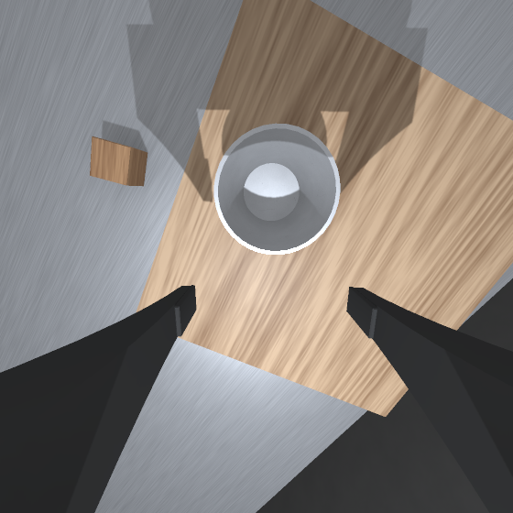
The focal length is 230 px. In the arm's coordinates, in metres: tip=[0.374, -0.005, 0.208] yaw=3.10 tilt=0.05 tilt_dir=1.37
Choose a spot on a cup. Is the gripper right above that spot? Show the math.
Cup: at (277, 189)
Spot straight below the gripper: (266, 249)
Gap right in the picture ≈ 0.009 m
Gap up in the picture ≈ 0.066 m
Picture right, in the arm's axes = (cos(yaw), sin(yaw)) = (cos(3.10), sin(3.10)) = (-0.999, 0.042)
Picture up, in the arm's axes = (-sin(yaw), cos(yaw)) = (-0.042, -0.999)
Move = gap right * picture right + gap up * picture up = 0.009 * (-0.999, 0.042) + 0.066 * (-0.042, -0.999) = (-0.012, -0.066) m
Goal = tip + move = (0.374, -0.005) + (-0.012, -0.066) = (0.362, -0.071) m
Distance to move = sqrt((-0.012)^2 + (-0.066)^2) = 0.067 m
Lined up (within 0.02 m)? 0.067 >= 0.02, so no
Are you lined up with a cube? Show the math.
Cube: at (117, 162)
Spot straight below the gripper: (266, 249)
Gap right in the picture ≈ -0.136 m
Gap up in the picture ≈ 0.086 m
Picture right, in the arm's axes = (cos(yaw), sin(yaw)) = (cos(3.10), sin(3.10)) = (-0.999, 0.042)
Picture up, in the arm's axes = (-sin(yaw), cos(yaw)) = (-0.042, -0.999)
Move = gap right * picture right + gap up * picture up = -0.136 * (-0.999, 0.042) + 0.086 * (-0.042, -0.999) = (0.132, -0.092) m
Goal = tip + move = (0.374, -0.005) + (0.132, -0.092) = (0.506, -0.097) m
Distance to move = sqrt(0.132^2 + (-0.092)^2) = 0.161 m
Lined up (within 0.02 m)? 0.161 >= 0.02, so no
